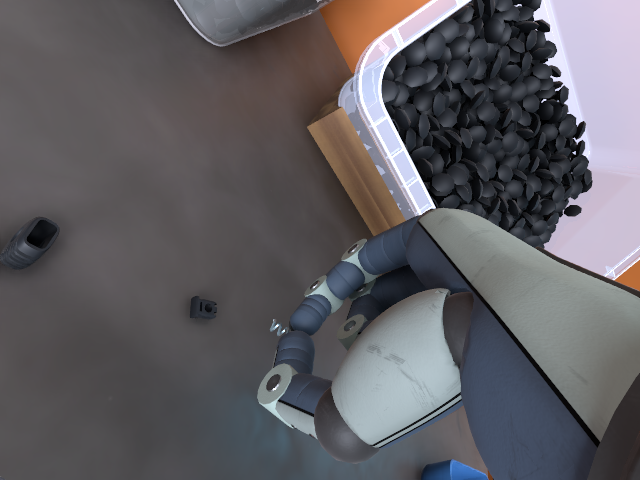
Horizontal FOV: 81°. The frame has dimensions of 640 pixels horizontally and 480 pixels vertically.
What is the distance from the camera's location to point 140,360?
15.1 cm

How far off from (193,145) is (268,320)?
110mm

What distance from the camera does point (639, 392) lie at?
0.046m

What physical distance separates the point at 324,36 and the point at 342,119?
19.3 cm

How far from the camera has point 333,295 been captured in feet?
0.486

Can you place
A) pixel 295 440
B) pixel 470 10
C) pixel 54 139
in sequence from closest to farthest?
pixel 54 139
pixel 295 440
pixel 470 10

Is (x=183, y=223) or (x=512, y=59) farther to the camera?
(x=512, y=59)

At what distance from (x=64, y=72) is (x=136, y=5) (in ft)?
0.251

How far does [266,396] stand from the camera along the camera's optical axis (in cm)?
11.4

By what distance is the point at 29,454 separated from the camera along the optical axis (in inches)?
4.50

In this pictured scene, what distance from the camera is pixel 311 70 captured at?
15.41 inches

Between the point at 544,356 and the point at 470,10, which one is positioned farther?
the point at 470,10

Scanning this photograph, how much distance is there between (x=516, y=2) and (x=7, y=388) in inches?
17.49

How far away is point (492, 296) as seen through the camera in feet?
0.235

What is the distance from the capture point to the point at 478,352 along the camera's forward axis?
0.219 ft

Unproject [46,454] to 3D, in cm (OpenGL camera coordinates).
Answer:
(-8.6, -6.7, -11.8)

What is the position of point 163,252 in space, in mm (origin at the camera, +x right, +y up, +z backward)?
(-73, -6, -176)

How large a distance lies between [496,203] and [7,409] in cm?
33.6

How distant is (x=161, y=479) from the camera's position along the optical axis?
0.144 metres

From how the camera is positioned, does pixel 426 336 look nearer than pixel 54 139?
Yes

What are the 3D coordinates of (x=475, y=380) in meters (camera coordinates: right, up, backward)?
(0.028, -0.025, -0.067)

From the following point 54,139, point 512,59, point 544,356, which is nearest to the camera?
point 544,356

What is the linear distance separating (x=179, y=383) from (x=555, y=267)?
5.91 inches
